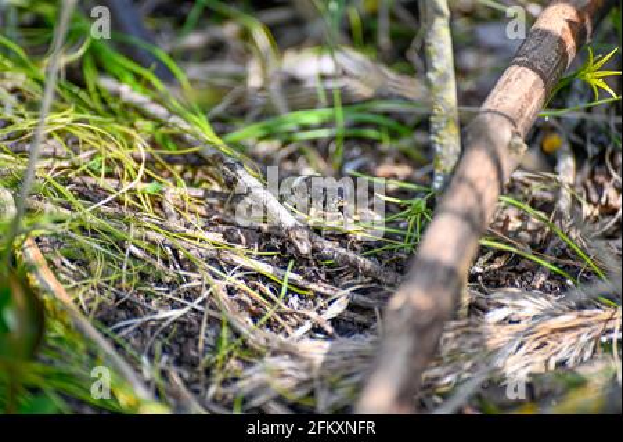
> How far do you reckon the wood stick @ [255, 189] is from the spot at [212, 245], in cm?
That's roughly 5.8 cm.
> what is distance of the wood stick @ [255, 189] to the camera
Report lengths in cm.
Roughly 76.1 cm from the viewpoint.
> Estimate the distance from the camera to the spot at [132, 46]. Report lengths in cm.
95.1 cm, roughly.
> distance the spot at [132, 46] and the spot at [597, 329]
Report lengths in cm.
Around 49.6 cm, point to point.
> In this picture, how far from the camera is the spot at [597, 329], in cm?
Depth: 66.2 cm.
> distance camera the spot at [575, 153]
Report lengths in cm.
87.4 cm from the camera.
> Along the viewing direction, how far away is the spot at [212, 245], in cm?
The camera is 72.9 cm from the spot at [212, 245].
